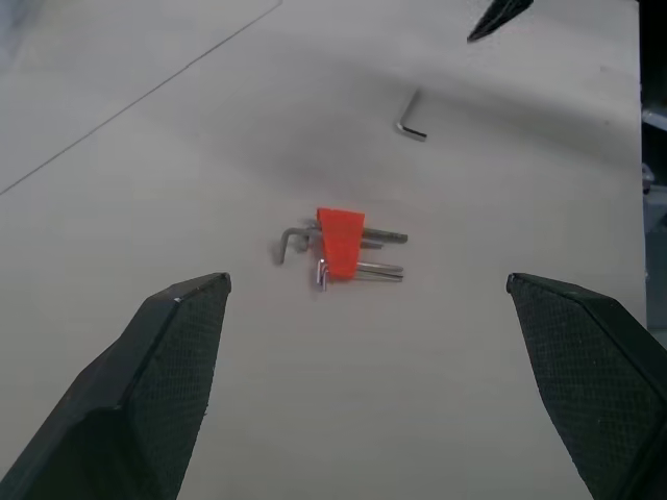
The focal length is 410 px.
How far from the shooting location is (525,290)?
95 millimetres

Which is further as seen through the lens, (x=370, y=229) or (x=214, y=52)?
(x=214, y=52)

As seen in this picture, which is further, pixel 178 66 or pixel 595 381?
pixel 178 66

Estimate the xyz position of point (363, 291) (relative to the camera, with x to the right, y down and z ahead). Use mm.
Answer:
(16, 23, 234)

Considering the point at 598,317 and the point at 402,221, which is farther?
the point at 402,221

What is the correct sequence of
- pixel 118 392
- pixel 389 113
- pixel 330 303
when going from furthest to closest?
pixel 389 113 > pixel 330 303 > pixel 118 392

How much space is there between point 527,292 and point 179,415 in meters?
0.078

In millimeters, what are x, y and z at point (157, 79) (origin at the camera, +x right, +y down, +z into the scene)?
(-142, -137, 322)

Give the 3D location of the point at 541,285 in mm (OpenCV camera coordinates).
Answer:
(45, 8, 89)

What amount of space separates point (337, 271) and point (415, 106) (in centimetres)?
18.2

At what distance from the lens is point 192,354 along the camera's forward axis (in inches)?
3.04

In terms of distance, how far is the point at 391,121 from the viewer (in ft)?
1.049

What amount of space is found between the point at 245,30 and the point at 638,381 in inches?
16.02

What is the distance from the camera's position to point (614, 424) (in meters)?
0.065

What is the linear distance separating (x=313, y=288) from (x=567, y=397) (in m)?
0.165

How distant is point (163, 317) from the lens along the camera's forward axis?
0.070 meters

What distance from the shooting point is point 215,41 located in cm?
36.3

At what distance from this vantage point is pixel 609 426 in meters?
0.066

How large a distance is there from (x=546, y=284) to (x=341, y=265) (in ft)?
0.474

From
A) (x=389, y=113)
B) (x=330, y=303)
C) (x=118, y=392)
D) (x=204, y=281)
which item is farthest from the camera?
(x=389, y=113)

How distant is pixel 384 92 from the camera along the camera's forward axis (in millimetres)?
339

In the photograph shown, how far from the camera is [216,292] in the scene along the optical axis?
0.094 m
